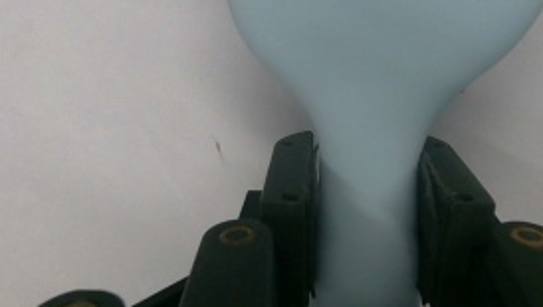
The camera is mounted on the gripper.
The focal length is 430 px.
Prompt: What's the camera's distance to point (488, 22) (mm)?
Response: 70mm

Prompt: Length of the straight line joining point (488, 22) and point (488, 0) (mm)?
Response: 4mm

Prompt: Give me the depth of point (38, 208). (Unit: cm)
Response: 13.7cm

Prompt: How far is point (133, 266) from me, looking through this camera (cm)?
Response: 13.1cm

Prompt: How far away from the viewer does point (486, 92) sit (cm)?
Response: 11.6cm

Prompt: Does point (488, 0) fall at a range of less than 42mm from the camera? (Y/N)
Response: N

